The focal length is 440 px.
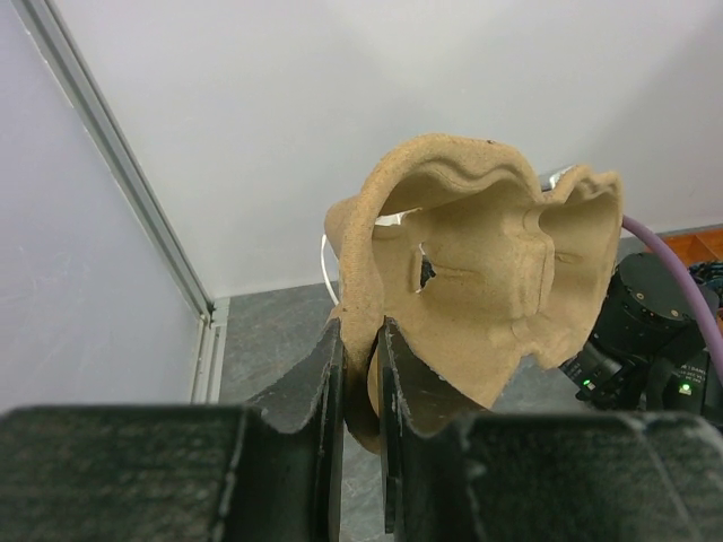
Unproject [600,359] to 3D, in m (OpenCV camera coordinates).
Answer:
(0.174, 0.065, 0.330)

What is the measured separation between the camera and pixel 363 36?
0.586m

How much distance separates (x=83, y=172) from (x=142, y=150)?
10.8cm

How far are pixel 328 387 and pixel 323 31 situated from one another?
0.595 meters

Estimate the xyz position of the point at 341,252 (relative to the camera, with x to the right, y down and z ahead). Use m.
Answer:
(-0.007, -0.005, 0.118)

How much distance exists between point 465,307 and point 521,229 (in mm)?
40

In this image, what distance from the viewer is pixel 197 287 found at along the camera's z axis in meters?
0.845

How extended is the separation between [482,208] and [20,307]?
47.2 cm

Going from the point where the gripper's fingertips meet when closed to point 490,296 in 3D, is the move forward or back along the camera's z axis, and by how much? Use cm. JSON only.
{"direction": "forward", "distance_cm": 3.5}

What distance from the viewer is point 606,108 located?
70.2 centimetres

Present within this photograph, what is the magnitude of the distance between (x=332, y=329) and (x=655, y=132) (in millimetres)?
830

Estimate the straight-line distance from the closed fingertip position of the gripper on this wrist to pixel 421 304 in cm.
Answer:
5.6

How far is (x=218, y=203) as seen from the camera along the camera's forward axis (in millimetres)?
740

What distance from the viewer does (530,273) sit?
179 mm

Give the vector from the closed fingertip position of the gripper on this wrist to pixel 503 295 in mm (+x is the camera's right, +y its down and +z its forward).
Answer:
(57, -9, 32)

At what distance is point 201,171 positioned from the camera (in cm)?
69.4

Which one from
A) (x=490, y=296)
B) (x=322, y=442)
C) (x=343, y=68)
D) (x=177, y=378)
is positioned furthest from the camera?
(x=177, y=378)

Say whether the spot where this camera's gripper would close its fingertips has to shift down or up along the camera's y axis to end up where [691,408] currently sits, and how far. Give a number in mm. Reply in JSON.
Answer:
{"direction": "down", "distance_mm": 77}

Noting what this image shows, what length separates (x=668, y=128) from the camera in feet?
2.425

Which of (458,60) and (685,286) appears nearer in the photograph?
(685,286)

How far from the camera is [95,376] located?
0.535m

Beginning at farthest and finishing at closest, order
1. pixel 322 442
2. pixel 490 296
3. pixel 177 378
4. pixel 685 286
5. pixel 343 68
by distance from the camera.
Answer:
pixel 177 378 > pixel 343 68 > pixel 685 286 > pixel 490 296 > pixel 322 442

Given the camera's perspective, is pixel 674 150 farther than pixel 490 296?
Yes

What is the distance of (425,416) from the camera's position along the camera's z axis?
7.2 cm

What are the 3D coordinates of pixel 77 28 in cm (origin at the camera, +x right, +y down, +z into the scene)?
(-35.8, -30.1, 54.0)

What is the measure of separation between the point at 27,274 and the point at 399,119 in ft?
1.684

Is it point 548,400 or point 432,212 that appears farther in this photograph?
point 548,400
